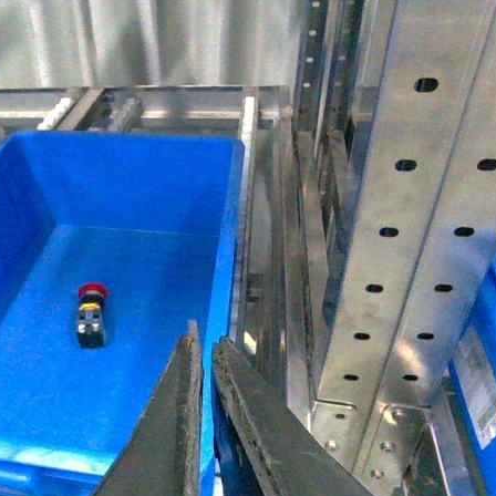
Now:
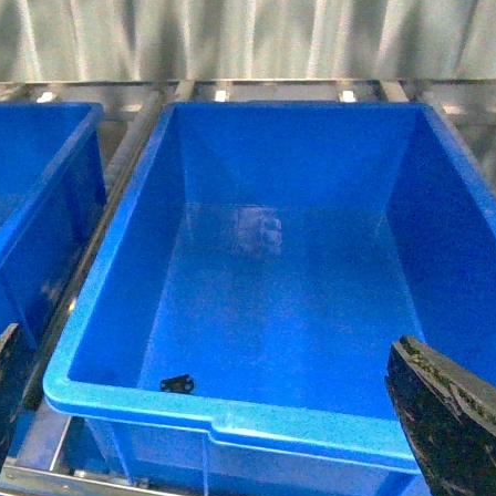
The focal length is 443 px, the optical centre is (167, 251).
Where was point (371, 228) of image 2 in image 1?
hidden
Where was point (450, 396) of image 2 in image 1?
on the gripper
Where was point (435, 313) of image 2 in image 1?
hidden
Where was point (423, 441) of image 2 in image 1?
on the gripper
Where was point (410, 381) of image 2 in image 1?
on the gripper
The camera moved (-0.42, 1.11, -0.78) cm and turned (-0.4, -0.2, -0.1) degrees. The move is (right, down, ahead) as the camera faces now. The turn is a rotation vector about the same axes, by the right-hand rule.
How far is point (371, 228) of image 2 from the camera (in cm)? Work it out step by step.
Match in image 1: hidden, so can't triangulate
Depth by eye ≈ 67.4 cm
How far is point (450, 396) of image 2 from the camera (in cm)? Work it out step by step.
Match in image 1: it moves with the camera, so can't triangulate
Depth by eye ≈ 7.8 cm
